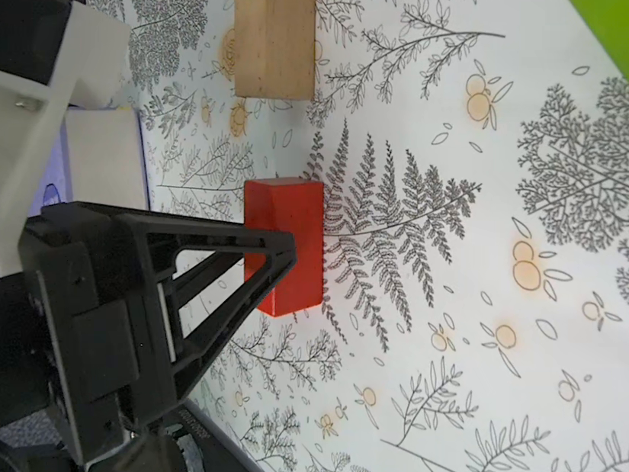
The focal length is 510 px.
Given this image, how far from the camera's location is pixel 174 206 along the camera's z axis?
1.376 feet

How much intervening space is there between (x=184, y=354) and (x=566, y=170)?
155mm

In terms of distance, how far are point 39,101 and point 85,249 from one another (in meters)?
0.053

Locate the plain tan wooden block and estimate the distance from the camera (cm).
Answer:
(275, 32), 24.3 cm

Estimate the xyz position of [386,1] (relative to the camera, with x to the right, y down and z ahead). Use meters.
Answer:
(0.032, -0.096, 0.213)

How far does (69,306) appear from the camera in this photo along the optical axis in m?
0.181

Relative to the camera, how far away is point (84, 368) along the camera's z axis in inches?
7.23

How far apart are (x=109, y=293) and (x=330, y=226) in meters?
0.105

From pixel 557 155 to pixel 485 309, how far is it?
2.45 inches

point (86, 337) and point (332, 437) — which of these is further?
point (332, 437)

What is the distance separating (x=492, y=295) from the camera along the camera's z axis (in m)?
0.188

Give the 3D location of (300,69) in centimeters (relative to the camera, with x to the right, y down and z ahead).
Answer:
(-0.6, -7.8, 25.4)

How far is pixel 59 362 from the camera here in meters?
0.184

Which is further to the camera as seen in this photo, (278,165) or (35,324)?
(278,165)

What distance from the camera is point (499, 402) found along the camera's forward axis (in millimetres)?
191

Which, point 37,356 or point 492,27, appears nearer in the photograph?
point 492,27

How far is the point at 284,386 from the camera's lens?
0.314 m

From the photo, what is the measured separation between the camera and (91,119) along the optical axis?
440mm
